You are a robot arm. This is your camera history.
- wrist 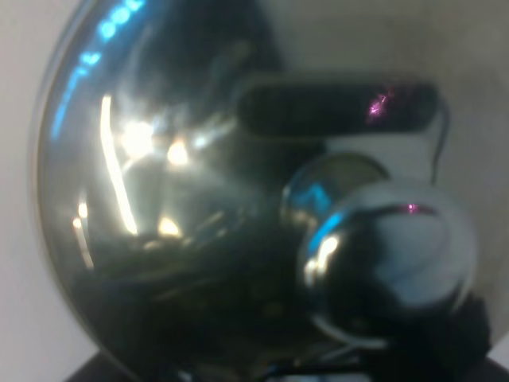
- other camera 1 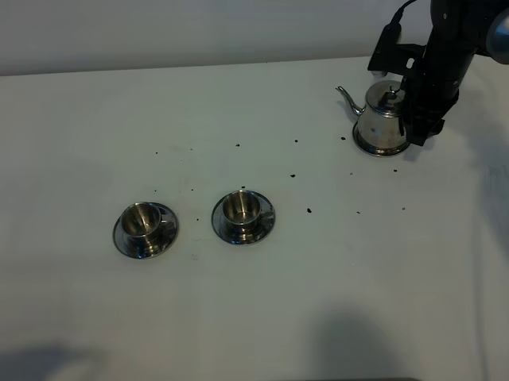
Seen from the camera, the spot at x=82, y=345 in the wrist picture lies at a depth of 18.2 cm.
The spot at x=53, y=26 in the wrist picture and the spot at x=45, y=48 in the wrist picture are 0.7 cm apart.
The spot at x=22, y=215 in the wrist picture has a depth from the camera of 16.5 cm.
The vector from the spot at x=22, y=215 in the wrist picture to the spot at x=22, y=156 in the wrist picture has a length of 2.1 cm.
